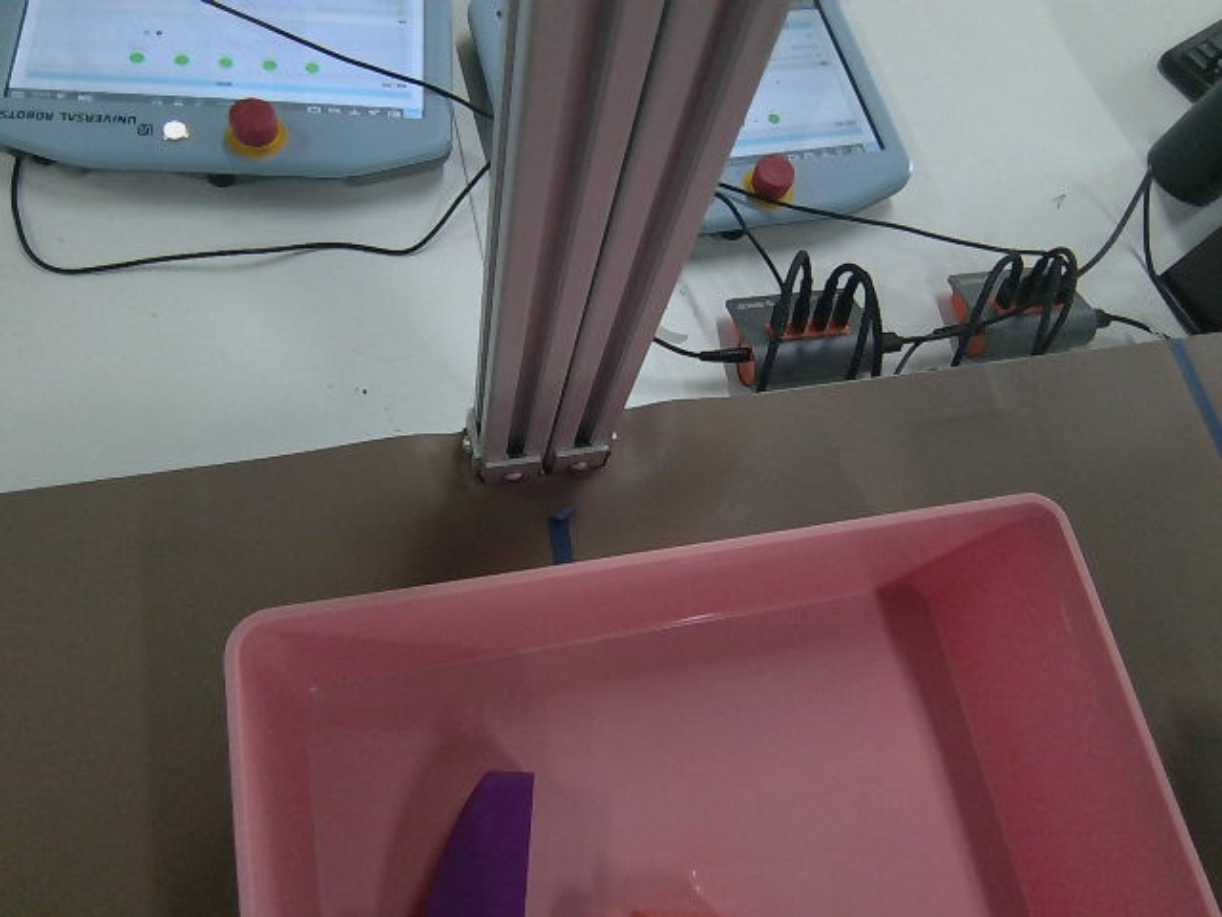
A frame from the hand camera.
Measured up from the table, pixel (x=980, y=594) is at 4 centimeters.
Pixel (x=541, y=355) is 11 centimeters above the table.
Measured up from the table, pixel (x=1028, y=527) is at 9 centimeters.
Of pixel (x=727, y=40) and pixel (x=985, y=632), pixel (x=727, y=40) is higher.
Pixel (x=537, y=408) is 7 centimeters above the table.
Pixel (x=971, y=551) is 5 centimeters above the table.
